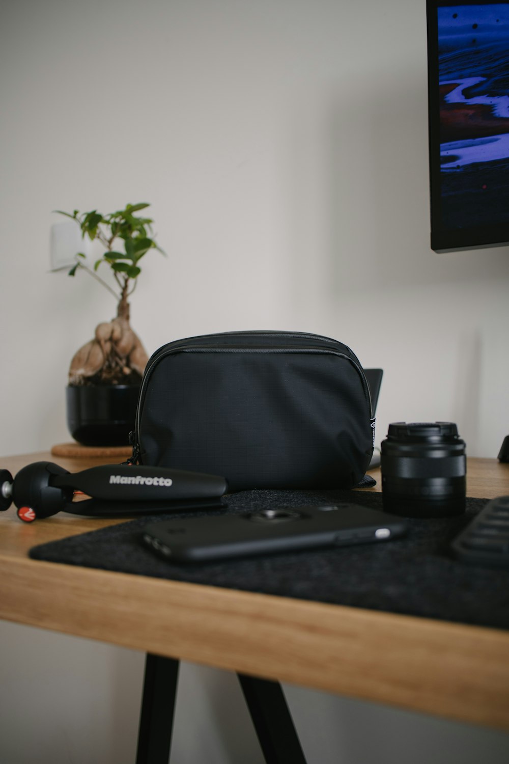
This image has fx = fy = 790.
How much does the phone camera lens at (274, 516) measure along its longest side? In mm, please.
Answer:
32
How wide should I open the fingers to get around the camera lens at (423, 470)? In mm, please.
Answer:
64
Can you estimate how long the smartphone is? In mm, please.
Answer:
154
Distance of the black plant pot from the lens? In mm, please.
Answer:
971
